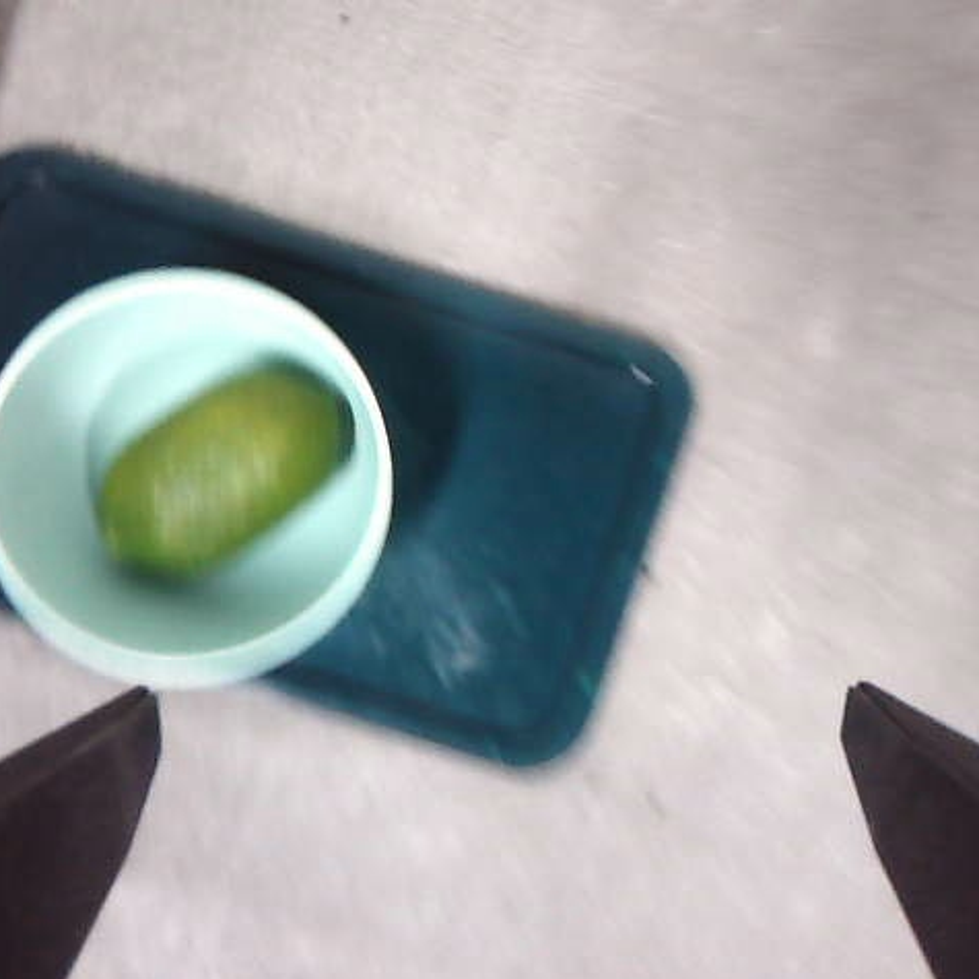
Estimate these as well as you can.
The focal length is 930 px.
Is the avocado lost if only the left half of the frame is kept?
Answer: No
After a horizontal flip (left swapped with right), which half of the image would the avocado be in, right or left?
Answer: Right
